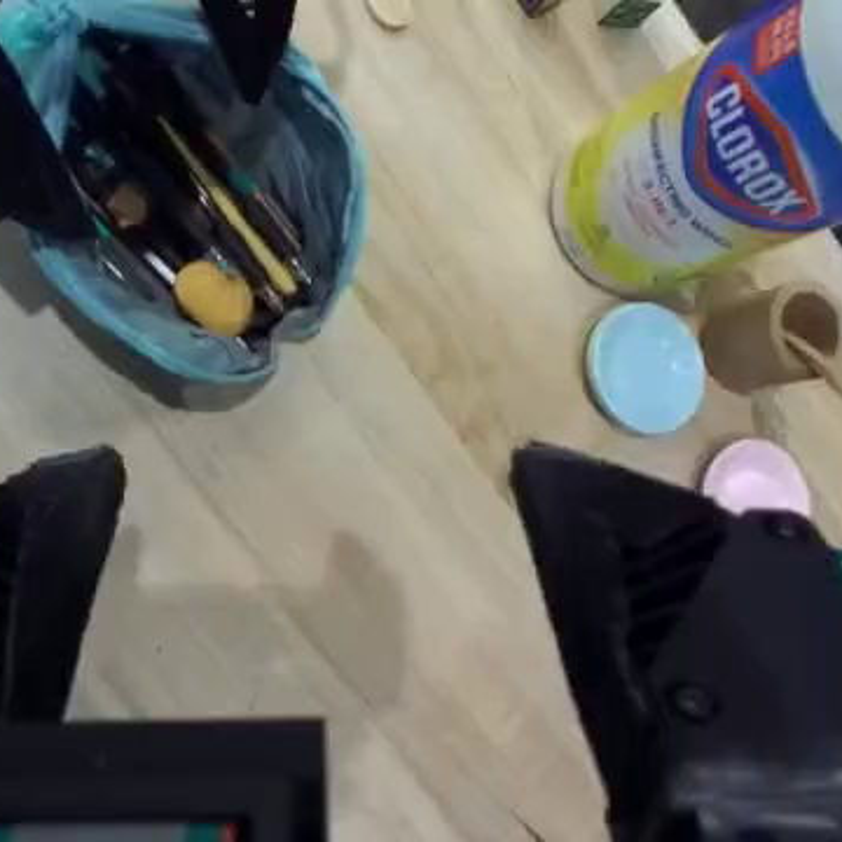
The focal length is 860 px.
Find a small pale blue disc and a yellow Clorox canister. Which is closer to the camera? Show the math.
Small pale blue disc: at (646, 370), depth ≈ 51.2 cm
Yellow Clorox canister: at (723, 153), depth ≈ 38.8 cm
Comparison: 38.8 < 51.2
Closer to the camera: yellow Clorox canister
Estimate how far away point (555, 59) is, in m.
0.537
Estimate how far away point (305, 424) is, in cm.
45.9
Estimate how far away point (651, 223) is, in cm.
44.7
